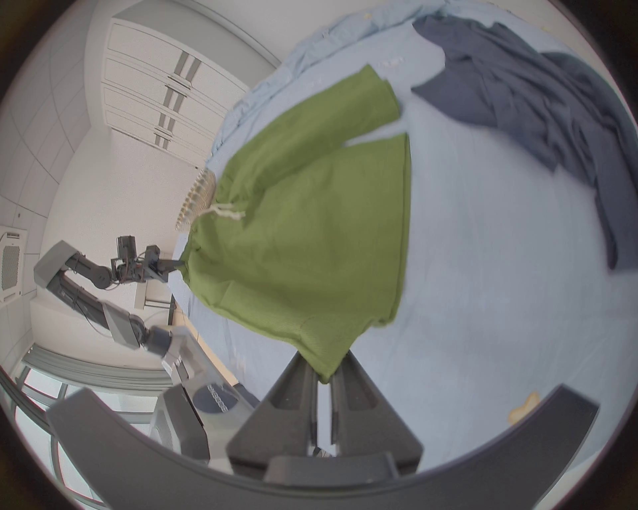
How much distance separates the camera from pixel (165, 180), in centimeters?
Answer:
Somewhere near 188.6 centimeters.
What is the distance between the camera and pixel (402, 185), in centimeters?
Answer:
About 14.0 centimeters.
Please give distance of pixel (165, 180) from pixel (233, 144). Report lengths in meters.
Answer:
Close to 2.311 meters.
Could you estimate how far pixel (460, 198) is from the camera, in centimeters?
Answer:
10.9 centimeters from the camera.
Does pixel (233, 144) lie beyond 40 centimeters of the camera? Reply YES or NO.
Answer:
YES
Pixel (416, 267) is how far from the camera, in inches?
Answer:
Somewhere near 4.8 inches.
